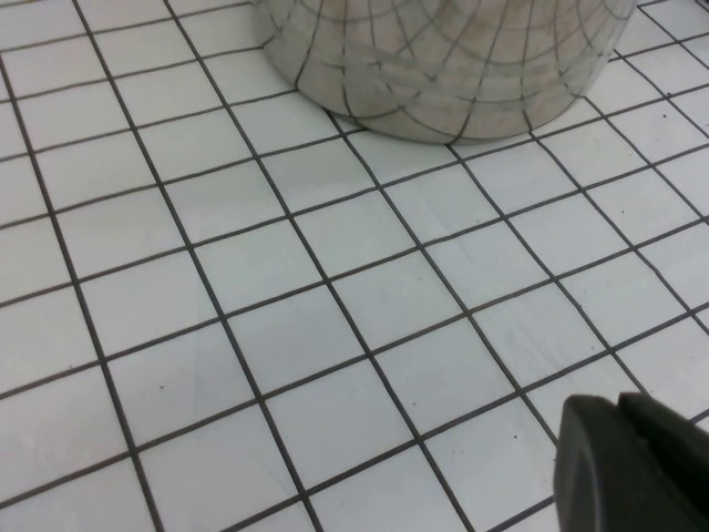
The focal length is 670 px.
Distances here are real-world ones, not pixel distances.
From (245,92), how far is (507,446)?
0.236 metres

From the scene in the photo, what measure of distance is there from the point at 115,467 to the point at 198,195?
5.45 inches

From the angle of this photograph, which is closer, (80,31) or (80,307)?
(80,307)

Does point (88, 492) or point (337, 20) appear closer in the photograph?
point (88, 492)

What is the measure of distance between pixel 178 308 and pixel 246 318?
0.097 feet

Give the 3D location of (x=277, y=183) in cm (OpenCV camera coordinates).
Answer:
(-3.7, -4.7, 34.0)

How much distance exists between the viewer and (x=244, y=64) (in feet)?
1.286

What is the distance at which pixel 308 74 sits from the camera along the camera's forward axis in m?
0.358

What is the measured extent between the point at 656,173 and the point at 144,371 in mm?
288

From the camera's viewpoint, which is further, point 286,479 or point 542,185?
point 542,185

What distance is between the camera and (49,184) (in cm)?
32.6

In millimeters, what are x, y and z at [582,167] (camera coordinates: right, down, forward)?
(127, -59, 369)

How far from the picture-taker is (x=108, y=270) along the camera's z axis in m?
0.300

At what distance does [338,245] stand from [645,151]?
19.3cm

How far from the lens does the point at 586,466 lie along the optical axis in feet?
0.305

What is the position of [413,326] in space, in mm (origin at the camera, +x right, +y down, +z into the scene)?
(28, 23, 298)

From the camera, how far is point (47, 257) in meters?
0.302

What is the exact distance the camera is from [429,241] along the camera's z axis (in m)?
0.326

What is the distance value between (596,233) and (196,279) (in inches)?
7.87

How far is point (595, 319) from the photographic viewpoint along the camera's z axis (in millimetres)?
312

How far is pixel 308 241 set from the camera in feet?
1.044
